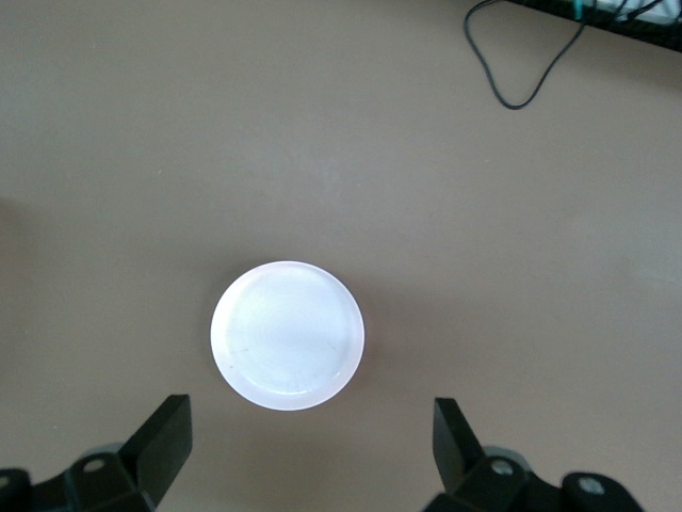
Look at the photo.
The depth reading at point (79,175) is 495 millimetres.
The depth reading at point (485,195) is 509 millimetres.
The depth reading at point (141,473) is 113 millimetres.
